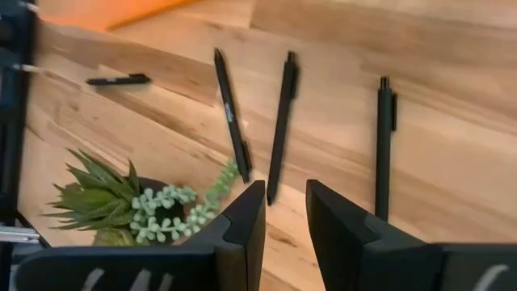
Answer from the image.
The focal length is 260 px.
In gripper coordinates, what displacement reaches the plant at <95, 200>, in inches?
6.6 in to the left, 3.0 in down and 4.4 in forward
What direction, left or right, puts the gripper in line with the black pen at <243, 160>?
left
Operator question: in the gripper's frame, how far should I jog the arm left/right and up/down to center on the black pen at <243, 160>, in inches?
1.2 in to the left and 2.0 in down
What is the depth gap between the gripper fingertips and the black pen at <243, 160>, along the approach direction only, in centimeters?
14.6 cm
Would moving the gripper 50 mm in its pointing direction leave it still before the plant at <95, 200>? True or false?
true
